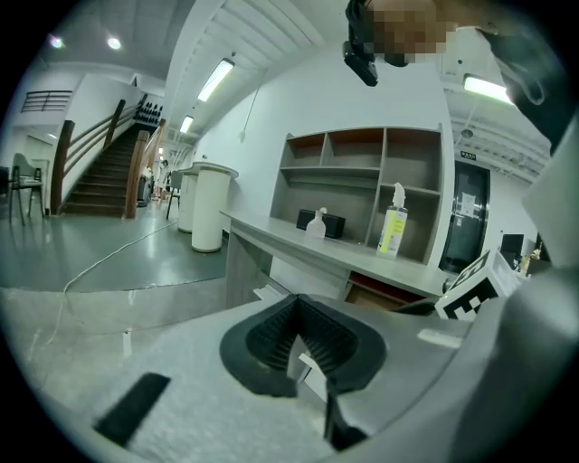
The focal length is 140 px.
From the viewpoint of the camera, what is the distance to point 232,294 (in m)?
0.789

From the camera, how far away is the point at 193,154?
3.520m

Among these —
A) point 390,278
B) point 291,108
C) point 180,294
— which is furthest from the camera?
point 291,108

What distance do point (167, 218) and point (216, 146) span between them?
151.6 centimetres

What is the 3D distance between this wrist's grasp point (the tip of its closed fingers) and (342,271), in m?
0.243

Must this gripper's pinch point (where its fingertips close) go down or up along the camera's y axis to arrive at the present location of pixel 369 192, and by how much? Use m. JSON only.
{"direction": "up", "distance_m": 0.240}

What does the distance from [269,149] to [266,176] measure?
0.867ft

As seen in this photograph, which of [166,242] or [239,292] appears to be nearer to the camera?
[239,292]

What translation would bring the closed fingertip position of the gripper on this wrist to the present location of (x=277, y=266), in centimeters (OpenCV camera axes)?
(-11.0, 20.8, 82.2)

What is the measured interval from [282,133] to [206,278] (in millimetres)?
1243

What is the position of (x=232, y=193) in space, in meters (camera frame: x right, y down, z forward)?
(-0.702, -0.422, 1.525)

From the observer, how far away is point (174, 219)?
5.984 feet

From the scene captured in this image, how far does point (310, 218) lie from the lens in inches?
24.26

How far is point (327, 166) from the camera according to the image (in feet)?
2.089

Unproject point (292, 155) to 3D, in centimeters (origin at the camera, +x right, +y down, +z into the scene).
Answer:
(0.6, -52.2, 88.7)

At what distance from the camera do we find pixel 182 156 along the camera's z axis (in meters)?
4.119

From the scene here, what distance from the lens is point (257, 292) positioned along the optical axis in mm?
745

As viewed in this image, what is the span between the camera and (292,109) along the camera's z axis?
96.0 centimetres

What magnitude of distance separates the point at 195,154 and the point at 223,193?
142.78 inches

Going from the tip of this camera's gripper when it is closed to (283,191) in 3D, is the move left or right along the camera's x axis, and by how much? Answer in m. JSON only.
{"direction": "left", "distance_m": 0.064}

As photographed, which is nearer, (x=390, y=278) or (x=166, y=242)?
(x=390, y=278)

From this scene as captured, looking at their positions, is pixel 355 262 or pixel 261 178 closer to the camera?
pixel 355 262

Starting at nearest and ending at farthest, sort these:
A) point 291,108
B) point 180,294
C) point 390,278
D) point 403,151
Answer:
point 390,278 < point 403,151 < point 180,294 < point 291,108

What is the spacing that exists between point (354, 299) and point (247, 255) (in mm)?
652

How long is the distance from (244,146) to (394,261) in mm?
1740

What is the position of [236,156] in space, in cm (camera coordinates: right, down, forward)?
(-68.7, -90.3, 151.2)

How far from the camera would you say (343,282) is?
12.42 inches
